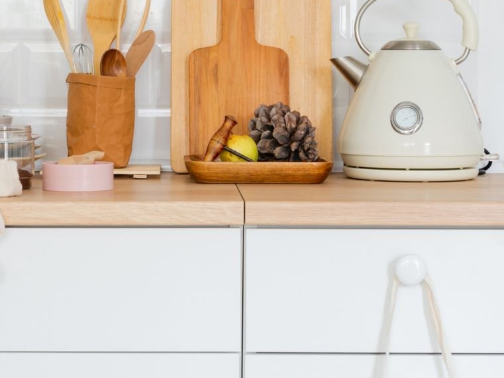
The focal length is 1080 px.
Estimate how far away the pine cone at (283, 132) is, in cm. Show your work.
Endpoints: (248, 132), (315, 132)
Real size ≈ 10.8 cm
Apparent size = 315 - 248 = 67 px
Distance from the camera = focal length · real size / apparent size = 1080 · 10.8 / 67 = 174.1 cm
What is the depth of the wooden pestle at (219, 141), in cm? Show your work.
Endpoints: (232, 117), (206, 162)
Real size ≈ 8.4 cm
Apparent size = √((232 - 206)² + (162 - 117)²) = 52 px
Distance from the camera = focal length · real size / apparent size = 1080 · 8.4 / 52 = 174.5 cm
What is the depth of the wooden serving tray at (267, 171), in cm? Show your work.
Endpoints: (186, 171), (329, 173)
Real size ≈ 22.5 cm
Apparent size = √((329 - 186)² + (173 - 171)²) = 143 px
Distance from the camera = focal length · real size / apparent size = 1080 · 22.5 / 143 = 169.9 cm
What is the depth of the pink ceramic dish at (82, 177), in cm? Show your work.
Endpoints: (41, 177), (113, 176)
Real size ≈ 10.7 cm
Apparent size = √((113 - 41)² + (177 - 176)²) = 72 px
Distance from the camera = focal length · real size / apparent size = 1080 · 10.7 / 72 = 160.5 cm
